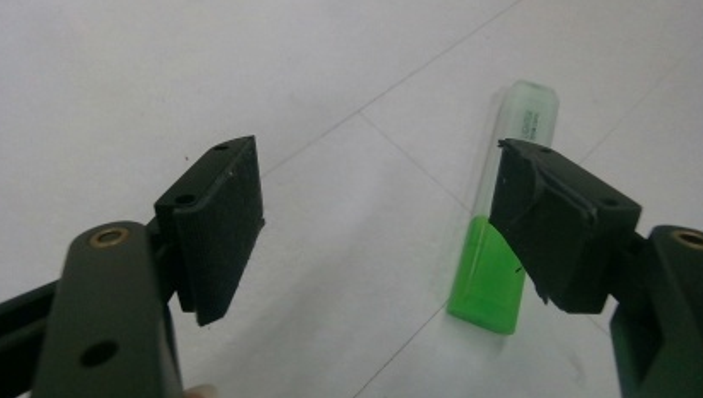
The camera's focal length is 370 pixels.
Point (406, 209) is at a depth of 16 centimeters.
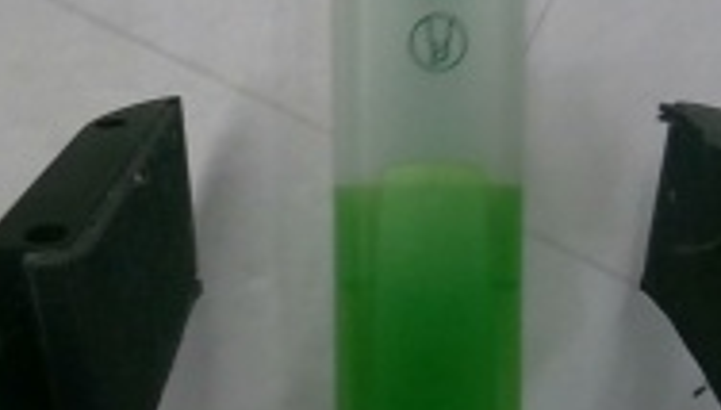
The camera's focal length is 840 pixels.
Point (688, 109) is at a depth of 10 centimeters.
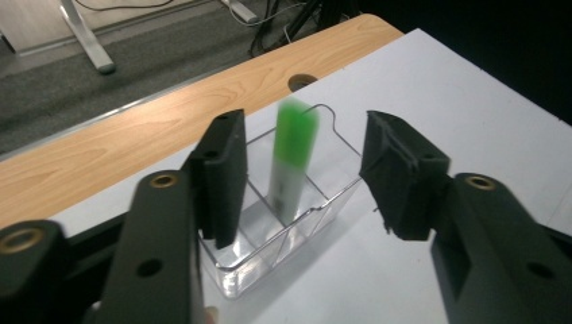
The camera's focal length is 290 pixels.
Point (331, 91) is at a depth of 38 centimeters.
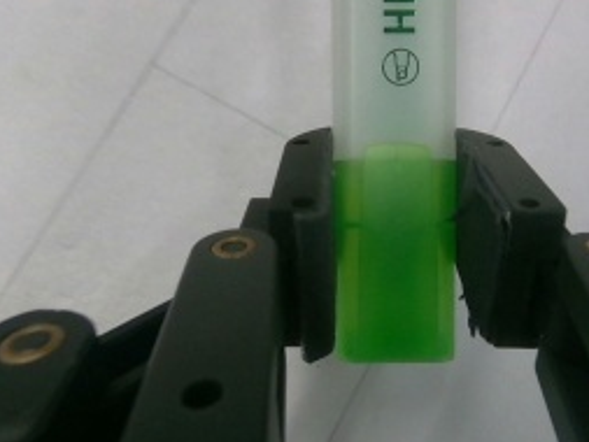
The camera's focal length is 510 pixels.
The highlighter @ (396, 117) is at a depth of 9 centimeters.
